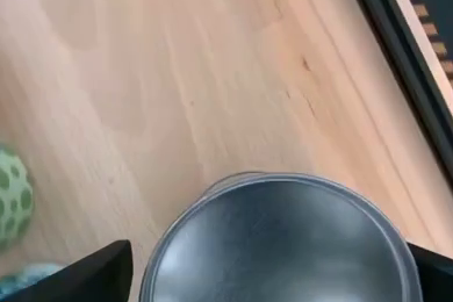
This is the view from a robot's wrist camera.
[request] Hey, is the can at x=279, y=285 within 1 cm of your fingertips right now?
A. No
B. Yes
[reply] A
